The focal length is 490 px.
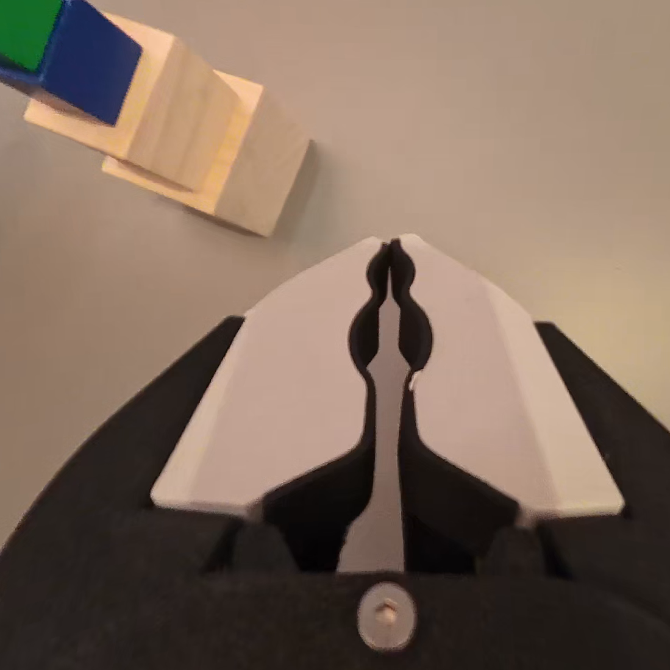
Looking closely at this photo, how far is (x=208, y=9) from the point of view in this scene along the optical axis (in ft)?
0.769

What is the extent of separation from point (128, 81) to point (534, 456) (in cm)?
14.4

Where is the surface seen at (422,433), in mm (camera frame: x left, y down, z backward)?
(-14, 14, -74)

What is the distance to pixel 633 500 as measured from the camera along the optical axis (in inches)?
2.50

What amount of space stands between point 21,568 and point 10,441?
0.782 feet

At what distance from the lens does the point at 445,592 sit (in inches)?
2.12

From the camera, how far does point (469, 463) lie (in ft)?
0.227

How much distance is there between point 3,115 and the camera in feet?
0.889

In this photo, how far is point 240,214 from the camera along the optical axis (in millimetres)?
194

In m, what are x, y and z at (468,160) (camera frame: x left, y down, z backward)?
(-0.059, -0.076, -0.198)

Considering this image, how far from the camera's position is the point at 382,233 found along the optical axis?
210mm

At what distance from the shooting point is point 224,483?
0.231ft

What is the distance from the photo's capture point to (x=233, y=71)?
23.1cm

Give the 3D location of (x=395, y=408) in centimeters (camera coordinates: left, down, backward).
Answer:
(-2.8, 2.9, -21.0)
